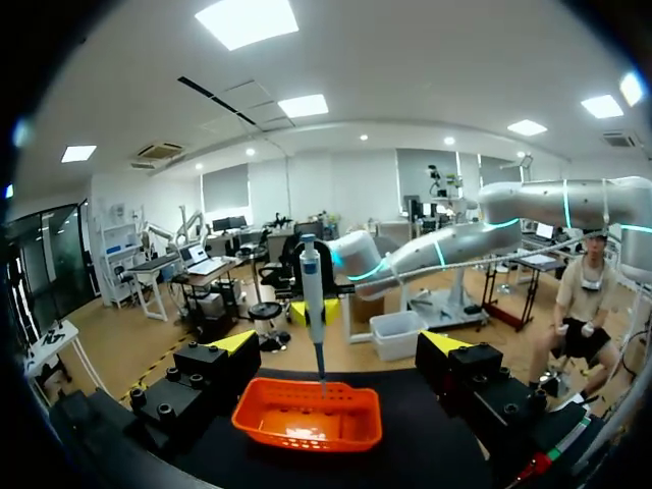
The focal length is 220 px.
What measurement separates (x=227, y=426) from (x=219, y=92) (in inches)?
105.46

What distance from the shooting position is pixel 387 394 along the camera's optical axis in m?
0.465

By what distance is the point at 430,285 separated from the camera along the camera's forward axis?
117.29 inches

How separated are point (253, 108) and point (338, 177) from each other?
289.0 centimetres

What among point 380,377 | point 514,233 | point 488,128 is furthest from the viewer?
point 488,128

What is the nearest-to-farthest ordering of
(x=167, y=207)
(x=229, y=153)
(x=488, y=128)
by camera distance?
(x=488, y=128) < (x=229, y=153) < (x=167, y=207)

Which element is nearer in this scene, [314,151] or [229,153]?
[229,153]

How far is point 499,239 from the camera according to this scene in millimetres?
403

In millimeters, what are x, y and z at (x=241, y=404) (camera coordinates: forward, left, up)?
(349, 203, -322)

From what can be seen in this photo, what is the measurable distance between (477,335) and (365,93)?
2.994 m

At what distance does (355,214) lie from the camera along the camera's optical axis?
5037mm

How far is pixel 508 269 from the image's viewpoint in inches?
113.68

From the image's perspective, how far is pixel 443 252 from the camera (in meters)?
0.462

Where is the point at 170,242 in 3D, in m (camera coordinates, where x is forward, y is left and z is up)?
(2.003, 1.962, 0.141)

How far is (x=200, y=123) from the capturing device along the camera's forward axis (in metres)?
2.182

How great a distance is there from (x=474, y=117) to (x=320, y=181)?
3.595 m

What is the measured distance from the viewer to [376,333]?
5.059ft

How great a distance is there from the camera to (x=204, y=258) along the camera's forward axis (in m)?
1.955

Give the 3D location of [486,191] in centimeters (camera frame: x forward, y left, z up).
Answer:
(40.3, -35.0, 15.0)

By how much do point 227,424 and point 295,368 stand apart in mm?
1308

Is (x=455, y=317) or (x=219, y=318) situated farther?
(x=219, y=318)

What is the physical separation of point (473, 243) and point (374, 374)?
1.440ft

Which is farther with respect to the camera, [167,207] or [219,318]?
[167,207]
